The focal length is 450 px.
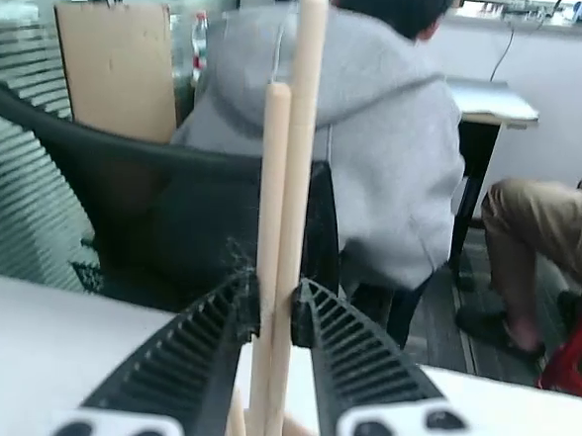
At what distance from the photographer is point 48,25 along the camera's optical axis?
0.83m

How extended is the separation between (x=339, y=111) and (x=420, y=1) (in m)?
0.24

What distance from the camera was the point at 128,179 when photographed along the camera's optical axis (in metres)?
0.58

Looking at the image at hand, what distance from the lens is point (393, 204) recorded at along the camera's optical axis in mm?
610

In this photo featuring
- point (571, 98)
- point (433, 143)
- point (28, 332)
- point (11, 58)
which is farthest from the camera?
point (571, 98)

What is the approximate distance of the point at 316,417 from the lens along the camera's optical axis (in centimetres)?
38.0

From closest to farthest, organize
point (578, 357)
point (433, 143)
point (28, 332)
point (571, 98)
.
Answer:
point (28, 332) < point (433, 143) < point (578, 357) < point (571, 98)

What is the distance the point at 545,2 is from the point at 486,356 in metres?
1.31

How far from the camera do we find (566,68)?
1.71 m

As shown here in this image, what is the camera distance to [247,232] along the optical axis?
0.57 m

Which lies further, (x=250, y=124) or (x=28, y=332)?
(x=250, y=124)

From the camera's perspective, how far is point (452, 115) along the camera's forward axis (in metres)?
0.63

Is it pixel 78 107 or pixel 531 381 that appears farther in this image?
pixel 531 381

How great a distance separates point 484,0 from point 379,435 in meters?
1.95

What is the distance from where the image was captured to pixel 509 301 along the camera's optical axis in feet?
4.10

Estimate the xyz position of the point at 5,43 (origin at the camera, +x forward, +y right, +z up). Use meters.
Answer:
(0.747, -0.472, 0.290)

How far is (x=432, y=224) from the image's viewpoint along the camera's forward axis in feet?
2.11

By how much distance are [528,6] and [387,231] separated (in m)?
1.51

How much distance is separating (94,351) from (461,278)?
4.602ft

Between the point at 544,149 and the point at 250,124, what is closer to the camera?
the point at 250,124

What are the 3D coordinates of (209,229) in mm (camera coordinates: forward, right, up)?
(594, -108, -16)

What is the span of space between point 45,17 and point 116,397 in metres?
0.93

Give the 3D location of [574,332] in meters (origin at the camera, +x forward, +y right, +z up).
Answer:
(1.124, 0.722, -0.292)
